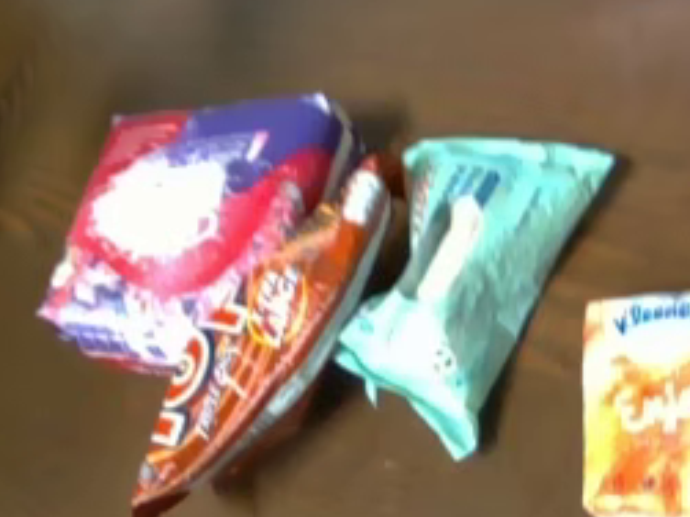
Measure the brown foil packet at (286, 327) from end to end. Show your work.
True size ≈ 13.6 cm
Endpoints: (138, 480), (389, 222)
Size in pixels = √((389 - 138)² + (480 - 222)²) = 360 px
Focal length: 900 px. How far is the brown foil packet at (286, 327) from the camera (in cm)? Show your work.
Distance = focal length × true size / size in pixels = 900 × 13.6 / 360 = 34.0 cm
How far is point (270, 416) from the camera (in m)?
0.34
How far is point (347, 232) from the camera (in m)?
0.33
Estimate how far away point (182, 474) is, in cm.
33.2
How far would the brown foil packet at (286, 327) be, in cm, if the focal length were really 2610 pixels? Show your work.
Distance = focal length × true size / size in pixels = 2610 × 13.6 / 360 = 98.6 cm
